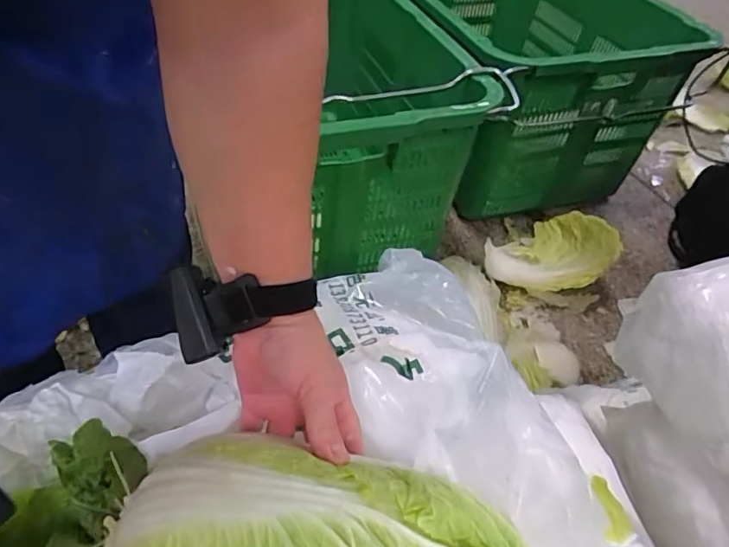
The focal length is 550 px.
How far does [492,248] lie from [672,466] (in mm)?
607

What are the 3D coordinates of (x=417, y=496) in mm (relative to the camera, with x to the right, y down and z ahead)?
(28, 120, 298)

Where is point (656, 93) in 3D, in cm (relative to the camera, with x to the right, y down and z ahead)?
(58.1, -35.8, 113.1)

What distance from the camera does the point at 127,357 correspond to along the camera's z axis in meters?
0.461

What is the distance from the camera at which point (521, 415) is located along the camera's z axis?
0.424m

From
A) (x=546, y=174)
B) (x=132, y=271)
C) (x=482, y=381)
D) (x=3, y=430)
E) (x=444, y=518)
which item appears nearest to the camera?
(x=444, y=518)

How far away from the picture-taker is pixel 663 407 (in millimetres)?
528

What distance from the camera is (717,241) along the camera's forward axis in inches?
44.64

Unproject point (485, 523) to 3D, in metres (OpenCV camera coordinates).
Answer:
(0.066, 0.137, 0.306)

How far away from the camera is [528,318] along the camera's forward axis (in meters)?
1.018

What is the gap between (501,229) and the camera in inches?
44.67

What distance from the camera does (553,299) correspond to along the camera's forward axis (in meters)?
1.024

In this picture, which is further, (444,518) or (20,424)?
(20,424)

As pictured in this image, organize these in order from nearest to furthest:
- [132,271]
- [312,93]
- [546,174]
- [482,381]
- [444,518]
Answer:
1. [444,518]
2. [312,93]
3. [482,381]
4. [132,271]
5. [546,174]

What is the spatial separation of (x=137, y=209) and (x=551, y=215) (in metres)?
0.818

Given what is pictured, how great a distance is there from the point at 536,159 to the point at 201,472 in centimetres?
98.1

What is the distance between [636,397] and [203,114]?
63.6 centimetres

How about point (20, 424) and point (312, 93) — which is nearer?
point (312, 93)

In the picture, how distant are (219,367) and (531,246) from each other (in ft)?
2.616

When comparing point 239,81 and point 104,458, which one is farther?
point 104,458

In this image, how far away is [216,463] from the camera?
309 millimetres

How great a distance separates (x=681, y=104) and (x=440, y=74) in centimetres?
54.4

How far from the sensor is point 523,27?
1541 millimetres
